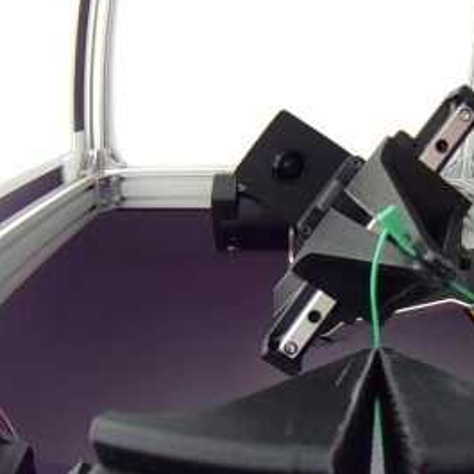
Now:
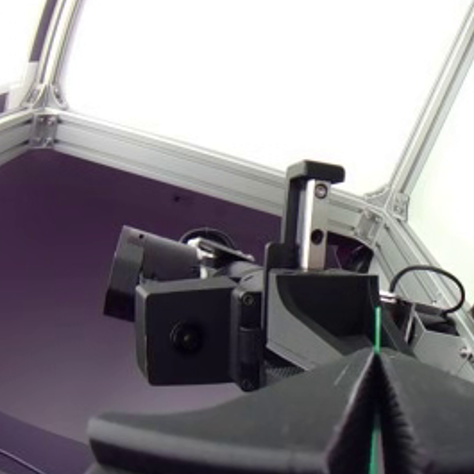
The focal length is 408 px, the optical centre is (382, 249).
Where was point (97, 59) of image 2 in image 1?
[142, 112]
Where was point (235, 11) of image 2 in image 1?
[264, 31]
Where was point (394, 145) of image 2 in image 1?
hidden
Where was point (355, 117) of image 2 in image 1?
[409, 99]
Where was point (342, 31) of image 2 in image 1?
[372, 22]
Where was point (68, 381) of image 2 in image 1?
hidden
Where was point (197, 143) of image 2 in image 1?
hidden
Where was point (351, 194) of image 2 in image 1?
hidden
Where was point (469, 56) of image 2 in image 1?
out of view
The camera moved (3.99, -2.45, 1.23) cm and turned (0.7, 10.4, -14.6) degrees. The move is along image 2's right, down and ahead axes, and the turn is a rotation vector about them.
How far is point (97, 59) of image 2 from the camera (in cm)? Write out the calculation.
In image 1: (142, 112)
Lens distortion: too large to triangulate
Depth by eye ≈ 55.7 cm
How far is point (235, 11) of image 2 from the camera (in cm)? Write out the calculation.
In image 1: (264, 31)
Lens distortion: too large to triangulate
Depth by eye ≈ 60.2 cm
